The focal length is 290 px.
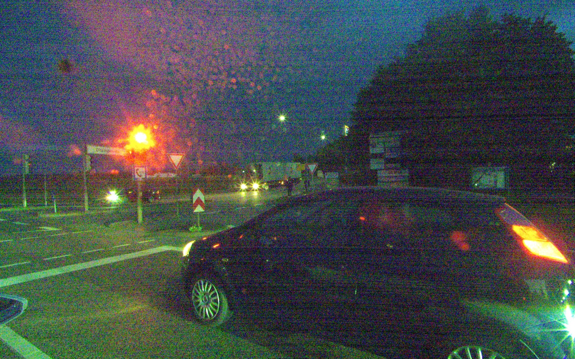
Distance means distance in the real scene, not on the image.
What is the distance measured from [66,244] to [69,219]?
756 centimetres

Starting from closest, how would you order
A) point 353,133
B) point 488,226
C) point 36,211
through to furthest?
point 488,226, point 36,211, point 353,133

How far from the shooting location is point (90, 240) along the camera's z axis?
8.45 metres

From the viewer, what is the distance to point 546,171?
99.7 ft

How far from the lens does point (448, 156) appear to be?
1869 centimetres

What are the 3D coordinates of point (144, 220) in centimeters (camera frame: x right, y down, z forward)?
(-606, 143, 1241)

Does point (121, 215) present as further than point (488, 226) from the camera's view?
Yes

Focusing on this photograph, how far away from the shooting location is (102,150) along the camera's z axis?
701 inches

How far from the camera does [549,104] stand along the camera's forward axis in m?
16.3

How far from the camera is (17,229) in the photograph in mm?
10479

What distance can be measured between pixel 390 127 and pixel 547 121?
33.5 ft

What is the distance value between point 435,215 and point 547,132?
21982mm

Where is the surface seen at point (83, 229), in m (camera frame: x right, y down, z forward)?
(-7.38, 1.54, 10.61)

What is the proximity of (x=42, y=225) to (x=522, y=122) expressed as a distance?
92.1 ft

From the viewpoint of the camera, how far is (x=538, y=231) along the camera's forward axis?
6.36ft

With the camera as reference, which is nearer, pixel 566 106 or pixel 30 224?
pixel 30 224

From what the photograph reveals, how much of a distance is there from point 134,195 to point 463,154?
1022 inches

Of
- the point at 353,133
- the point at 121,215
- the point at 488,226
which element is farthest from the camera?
the point at 353,133

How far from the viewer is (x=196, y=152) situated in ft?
45.7

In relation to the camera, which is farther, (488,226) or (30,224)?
(30,224)

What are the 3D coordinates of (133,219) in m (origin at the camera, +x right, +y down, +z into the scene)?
(-7.17, 1.52, 13.67)

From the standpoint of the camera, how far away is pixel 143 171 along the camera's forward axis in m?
12.1

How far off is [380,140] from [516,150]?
385 inches
